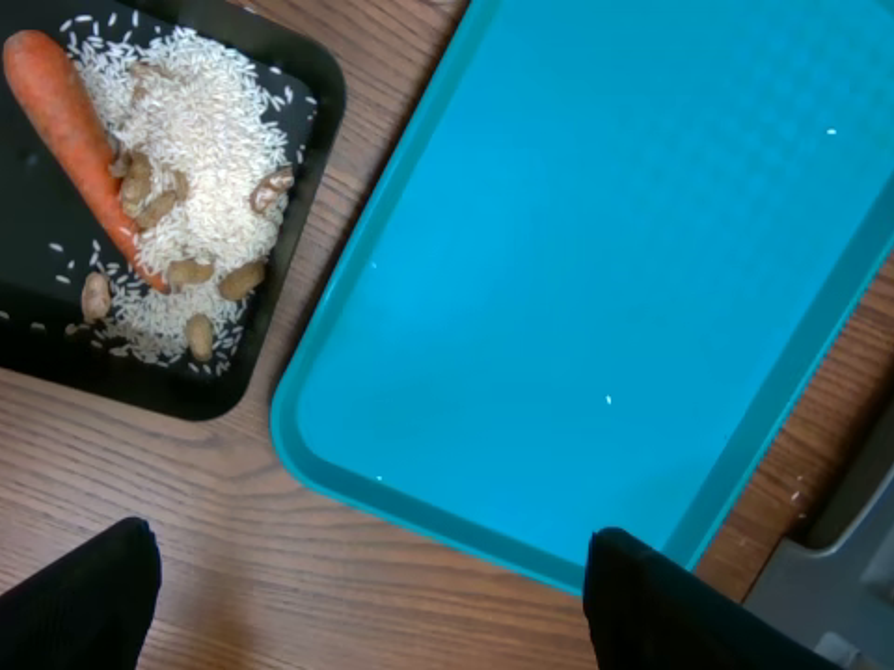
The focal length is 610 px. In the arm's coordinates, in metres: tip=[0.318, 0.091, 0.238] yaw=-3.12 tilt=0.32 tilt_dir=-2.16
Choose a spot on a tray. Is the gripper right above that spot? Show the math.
Tray: at (667, 160)
Where the gripper would land: (288, 310)
Error right in the image: about 0.217 m
Error up in the image: about 0.085 m
Image right, in the arm's axes = (cos(yaw), sin(yaw)) = (cos(-3.12), sin(-3.12)) = (-1.000, -0.022)
Image up, in the arm's axes = (-sin(yaw), cos(yaw)) = (0.022, -1.000)
Move = error right * image right + error up * image up = 0.217 * (-1.000, -0.022) + 0.085 * (0.022, -1.000) = (-0.215, -0.090) m
New position = tip + move = (0.318, 0.091) + (-0.215, -0.090) = (0.103, 0.001) m
Distance to move = sqrt((-0.215)^2 + (-0.090)^2) = 0.233 m
Lined up (within 0.02 m)? 0.233 >= 0.02, so no
